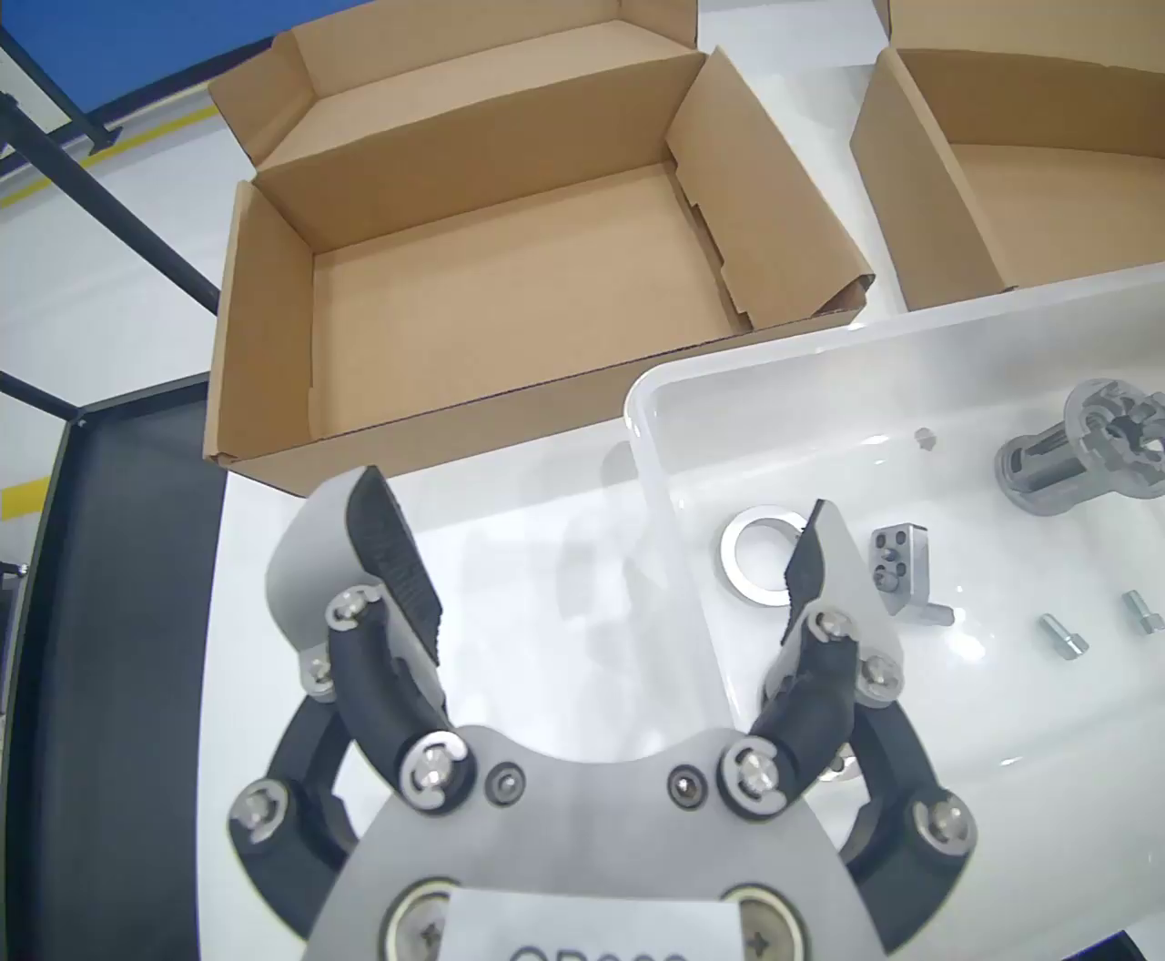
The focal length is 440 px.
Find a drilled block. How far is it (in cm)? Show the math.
Pixel: (897, 560)
Edge pixels: (890, 526), (922, 624)
Apparent span = √((922 - 890)² + (624 - 526)²) = 103 px
True span ≈ 4.9 cm
Depth = focal length · true span / apparent span = 440 · 4.9 / 103 = 20.9 cm
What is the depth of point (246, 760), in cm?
21.9
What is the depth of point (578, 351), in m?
0.277
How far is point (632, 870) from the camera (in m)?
0.052
